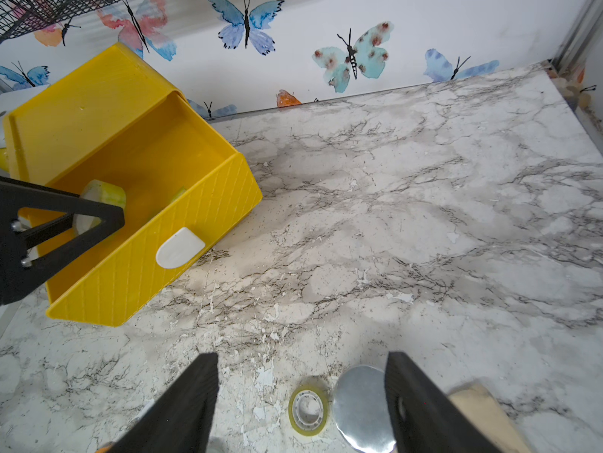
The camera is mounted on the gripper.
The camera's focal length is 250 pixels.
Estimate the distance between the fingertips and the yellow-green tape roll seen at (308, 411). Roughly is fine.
~25 centimetres

